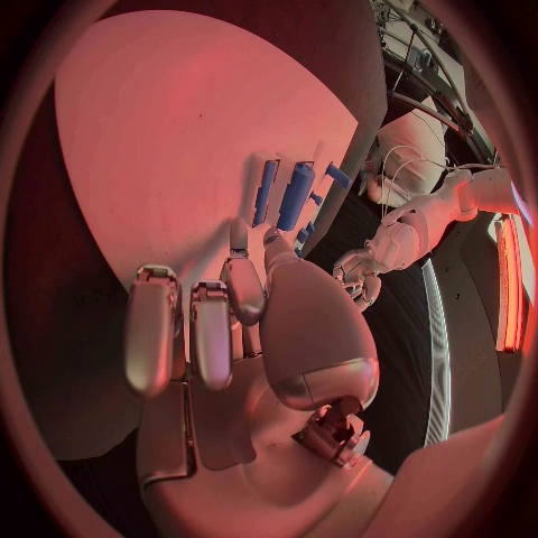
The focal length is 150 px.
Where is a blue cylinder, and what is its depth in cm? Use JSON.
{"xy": [297, 189], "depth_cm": 13.3}
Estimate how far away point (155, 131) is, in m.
0.047
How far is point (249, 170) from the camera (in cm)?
11.0
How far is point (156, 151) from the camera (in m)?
0.053
